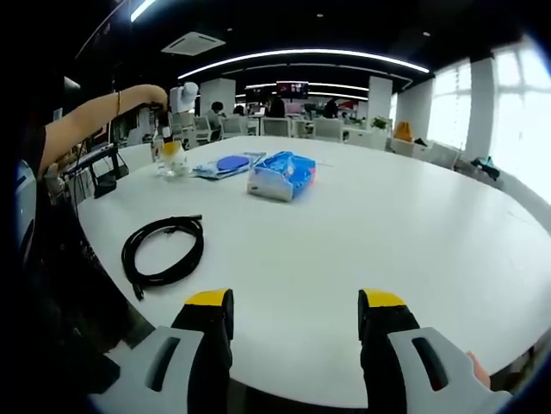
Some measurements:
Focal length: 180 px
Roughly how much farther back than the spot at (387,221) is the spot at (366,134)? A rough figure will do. 99 inches.
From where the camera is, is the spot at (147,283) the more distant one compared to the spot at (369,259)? No.
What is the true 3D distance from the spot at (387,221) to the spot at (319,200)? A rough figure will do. 5 inches.
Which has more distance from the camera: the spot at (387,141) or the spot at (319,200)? The spot at (387,141).
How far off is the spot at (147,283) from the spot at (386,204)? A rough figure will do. 17 inches.
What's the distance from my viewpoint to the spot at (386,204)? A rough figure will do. 13 inches.
